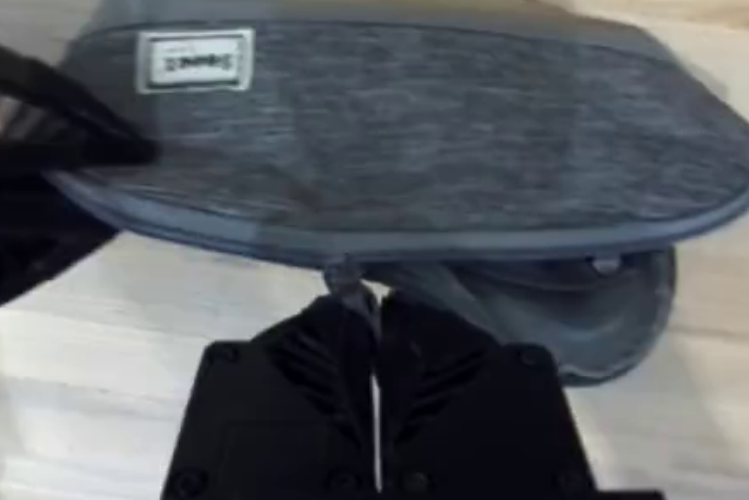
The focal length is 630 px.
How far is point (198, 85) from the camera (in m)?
0.211
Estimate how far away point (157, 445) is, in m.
0.360
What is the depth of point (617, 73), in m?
0.211
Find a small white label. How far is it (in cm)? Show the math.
Pixel: (196, 59)
Edges: (139, 63), (254, 59)
Size in the image = √((254 - 139)² + (63 - 59)²) = 115 px
Physical size ≈ 3.9 cm
Distance = focal length × physical size / size in the image = 630 × 3.9 / 115 = 21.4 cm
